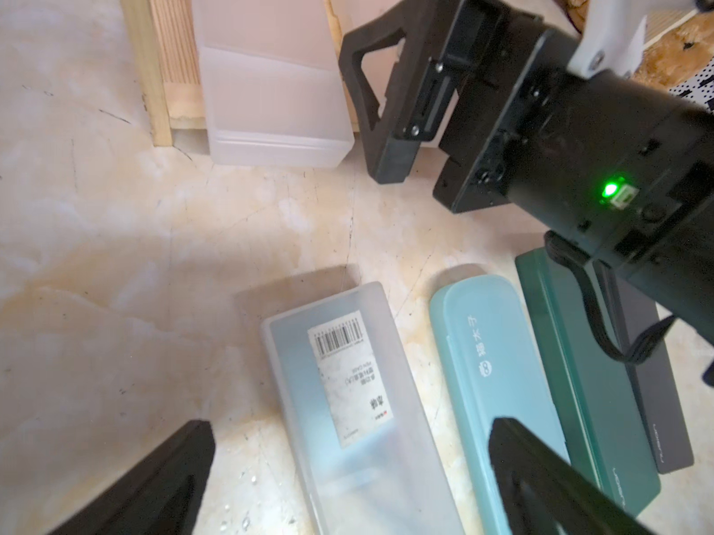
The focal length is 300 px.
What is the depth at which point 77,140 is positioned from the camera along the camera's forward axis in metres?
0.145

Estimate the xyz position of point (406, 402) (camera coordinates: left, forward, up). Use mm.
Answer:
(-27, 165, -69)

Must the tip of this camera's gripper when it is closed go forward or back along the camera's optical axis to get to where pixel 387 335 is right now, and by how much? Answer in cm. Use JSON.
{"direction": "forward", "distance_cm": 7.4}

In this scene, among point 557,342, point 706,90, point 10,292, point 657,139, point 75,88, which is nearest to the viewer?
point 657,139

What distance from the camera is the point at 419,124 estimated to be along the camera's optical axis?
0.117 metres

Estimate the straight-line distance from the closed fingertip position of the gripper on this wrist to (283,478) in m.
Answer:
0.084

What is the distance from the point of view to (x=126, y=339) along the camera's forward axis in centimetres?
13.6

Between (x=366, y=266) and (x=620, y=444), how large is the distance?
233 mm

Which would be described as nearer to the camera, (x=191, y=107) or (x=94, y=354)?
(x=94, y=354)

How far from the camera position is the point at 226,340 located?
0.508 feet

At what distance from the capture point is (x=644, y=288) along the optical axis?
0.345 feet

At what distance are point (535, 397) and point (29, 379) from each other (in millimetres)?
279

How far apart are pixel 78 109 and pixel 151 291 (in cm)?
9.5

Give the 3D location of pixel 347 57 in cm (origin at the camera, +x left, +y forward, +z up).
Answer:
(0.5, 15.6, 10.3)

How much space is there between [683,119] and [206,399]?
8.27 inches

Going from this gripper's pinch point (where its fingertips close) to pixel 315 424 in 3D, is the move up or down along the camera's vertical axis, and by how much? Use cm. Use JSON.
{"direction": "down", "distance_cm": 2.0}

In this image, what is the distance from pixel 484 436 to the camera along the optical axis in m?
0.194

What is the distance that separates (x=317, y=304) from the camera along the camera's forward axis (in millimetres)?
157

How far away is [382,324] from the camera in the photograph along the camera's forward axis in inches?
6.69

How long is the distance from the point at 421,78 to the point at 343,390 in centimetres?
13.2

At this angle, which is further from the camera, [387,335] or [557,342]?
[557,342]

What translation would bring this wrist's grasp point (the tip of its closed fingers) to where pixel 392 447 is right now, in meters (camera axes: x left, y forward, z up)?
(-0.021, 0.062, -0.038)

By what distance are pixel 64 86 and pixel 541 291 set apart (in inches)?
13.26

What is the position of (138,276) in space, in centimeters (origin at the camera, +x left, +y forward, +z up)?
(10.6, 14.4, -0.4)

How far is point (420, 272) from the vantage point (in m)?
0.224

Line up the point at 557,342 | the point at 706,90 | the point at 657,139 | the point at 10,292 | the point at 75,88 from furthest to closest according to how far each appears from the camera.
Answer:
the point at 706,90
the point at 557,342
the point at 75,88
the point at 10,292
the point at 657,139

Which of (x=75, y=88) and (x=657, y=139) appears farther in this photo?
(x=75, y=88)
